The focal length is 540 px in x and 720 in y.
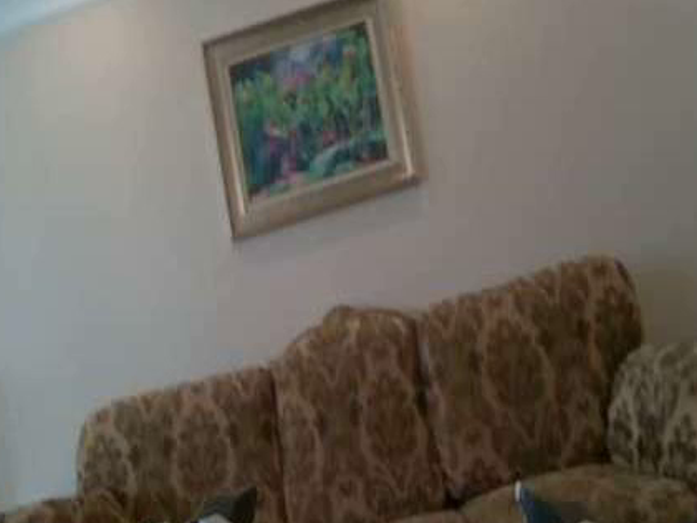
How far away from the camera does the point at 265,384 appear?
1.897 meters

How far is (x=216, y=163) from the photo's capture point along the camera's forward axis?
2285mm

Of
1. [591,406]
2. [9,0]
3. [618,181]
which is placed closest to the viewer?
[591,406]

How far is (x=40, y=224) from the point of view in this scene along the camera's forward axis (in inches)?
91.30

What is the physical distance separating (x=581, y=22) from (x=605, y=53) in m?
0.136

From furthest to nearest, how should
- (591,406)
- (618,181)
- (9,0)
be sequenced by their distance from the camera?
(9,0) > (618,181) > (591,406)

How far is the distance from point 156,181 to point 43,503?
1136 mm

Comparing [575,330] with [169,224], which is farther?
[169,224]

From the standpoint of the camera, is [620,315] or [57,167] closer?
[620,315]

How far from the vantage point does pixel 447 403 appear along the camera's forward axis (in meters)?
1.771

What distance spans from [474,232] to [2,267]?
6.536ft

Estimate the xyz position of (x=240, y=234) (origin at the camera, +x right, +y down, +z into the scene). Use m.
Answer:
(-0.441, -0.082, 2.238)

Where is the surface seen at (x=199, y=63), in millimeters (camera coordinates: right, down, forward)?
(-632, -626, 2356)

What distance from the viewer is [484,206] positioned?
2199mm

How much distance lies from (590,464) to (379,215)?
1.064m

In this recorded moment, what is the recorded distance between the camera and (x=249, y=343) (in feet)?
7.179

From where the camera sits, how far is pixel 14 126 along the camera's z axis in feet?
7.833

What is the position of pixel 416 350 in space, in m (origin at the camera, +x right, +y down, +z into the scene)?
(0.239, 0.233, 1.870)

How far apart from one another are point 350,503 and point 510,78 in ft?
4.710

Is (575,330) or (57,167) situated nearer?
(575,330)

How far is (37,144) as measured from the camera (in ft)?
7.770

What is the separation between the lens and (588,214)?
7.092 feet

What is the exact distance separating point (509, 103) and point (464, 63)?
0.221m
